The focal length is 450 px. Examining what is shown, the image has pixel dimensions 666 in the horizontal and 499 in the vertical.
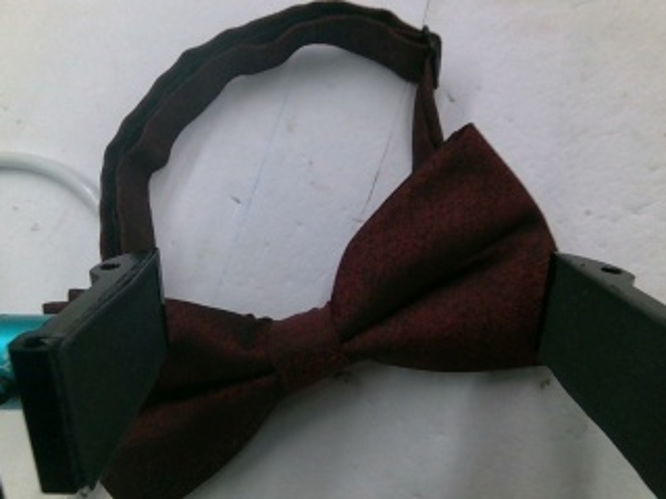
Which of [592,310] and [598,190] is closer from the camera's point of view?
[592,310]

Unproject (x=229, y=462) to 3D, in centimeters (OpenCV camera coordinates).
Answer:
(-2.7, 5.6, 11.6)

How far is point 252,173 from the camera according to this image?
0.460 ft

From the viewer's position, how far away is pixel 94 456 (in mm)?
63

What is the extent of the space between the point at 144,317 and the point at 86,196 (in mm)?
85

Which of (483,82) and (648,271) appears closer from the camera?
(648,271)

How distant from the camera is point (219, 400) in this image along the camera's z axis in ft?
0.302

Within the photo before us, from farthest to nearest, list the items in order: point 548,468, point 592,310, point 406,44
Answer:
point 406,44
point 548,468
point 592,310

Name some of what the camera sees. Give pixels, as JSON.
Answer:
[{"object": "bow tie", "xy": [406, 302]}]

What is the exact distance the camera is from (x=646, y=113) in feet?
0.421

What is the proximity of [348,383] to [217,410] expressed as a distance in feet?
0.125

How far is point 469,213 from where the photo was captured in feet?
0.319

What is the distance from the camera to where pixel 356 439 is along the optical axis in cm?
11.4

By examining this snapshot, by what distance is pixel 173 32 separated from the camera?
0.162 m

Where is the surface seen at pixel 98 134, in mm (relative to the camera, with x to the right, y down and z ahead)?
(-82, -41, 153)

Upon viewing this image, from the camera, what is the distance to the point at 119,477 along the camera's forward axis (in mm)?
96

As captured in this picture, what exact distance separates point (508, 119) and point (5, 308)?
0.167 m

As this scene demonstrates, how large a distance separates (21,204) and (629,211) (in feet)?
0.614
